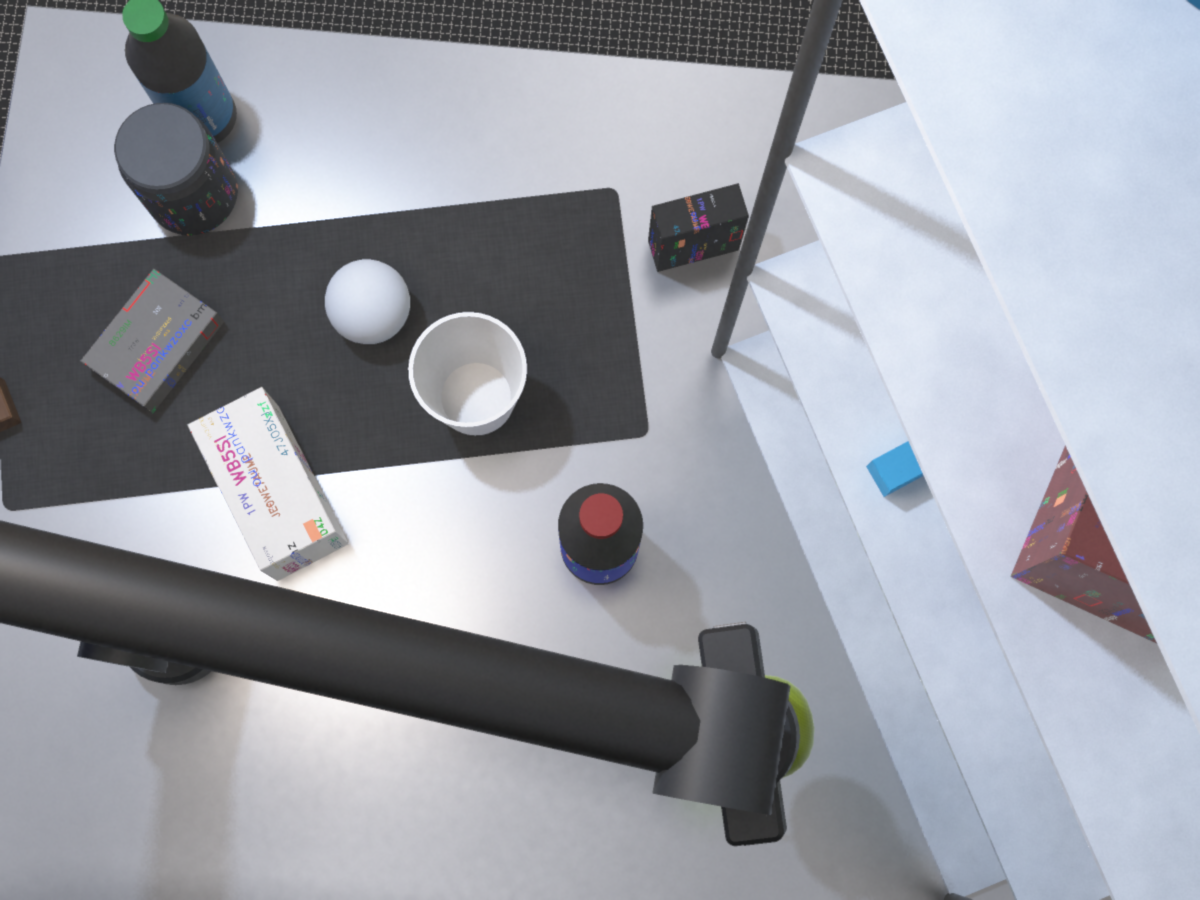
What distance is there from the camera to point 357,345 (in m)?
1.282

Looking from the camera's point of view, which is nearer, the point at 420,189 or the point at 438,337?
the point at 438,337

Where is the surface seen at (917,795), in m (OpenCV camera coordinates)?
(0.243, 0.264, 1.211)

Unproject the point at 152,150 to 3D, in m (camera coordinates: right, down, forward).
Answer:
(-0.339, -0.227, 1.202)

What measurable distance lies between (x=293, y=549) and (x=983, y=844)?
56.7 centimetres

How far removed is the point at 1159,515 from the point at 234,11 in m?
1.644

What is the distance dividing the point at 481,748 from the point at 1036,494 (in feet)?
1.794

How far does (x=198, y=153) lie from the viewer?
120.2 centimetres

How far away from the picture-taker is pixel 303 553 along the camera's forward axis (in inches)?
47.13

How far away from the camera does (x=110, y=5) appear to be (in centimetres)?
199.5

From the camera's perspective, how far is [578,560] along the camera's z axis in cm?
113.9

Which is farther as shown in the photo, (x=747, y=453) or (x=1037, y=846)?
(x=747, y=453)

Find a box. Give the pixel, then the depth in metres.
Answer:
(267, 485), 1.189 metres

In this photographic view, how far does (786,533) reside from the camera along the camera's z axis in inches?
49.44

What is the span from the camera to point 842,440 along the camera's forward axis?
41.30 inches

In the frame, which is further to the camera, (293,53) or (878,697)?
(293,53)

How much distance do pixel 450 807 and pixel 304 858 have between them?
0.116 meters

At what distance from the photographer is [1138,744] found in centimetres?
80.3
